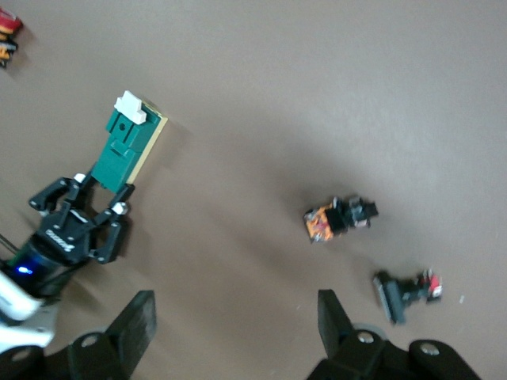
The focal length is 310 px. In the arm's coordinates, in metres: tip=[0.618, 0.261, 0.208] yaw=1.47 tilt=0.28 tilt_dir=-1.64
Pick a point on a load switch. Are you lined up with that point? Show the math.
Load switch: at (127, 151)
Where the gripper would land: (294, 218)
Gap right in the picture ≈ -0.206 m
Gap up in the picture ≈ 0.085 m
Picture right, in the arm's axes = (cos(yaw), sin(yaw)) = (cos(1.47), sin(1.47)) = (0.101, 0.995)
Picture up, in the arm's axes = (-sin(yaw), cos(yaw)) = (-0.995, 0.101)
Move = gap right * picture right + gap up * picture up = -0.206 * (0.101, 0.995) + 0.085 * (-0.995, 0.101) = (-0.105, -0.196) m
Target = tip + move = (0.618, 0.261) + (-0.105, -0.196) = (0.513, 0.065) m
Length of the move = sqrt((-0.105)^2 + (-0.196)^2) = 0.222 m
Lined up (within 0.02 m)? 0.222 >= 0.02, so no
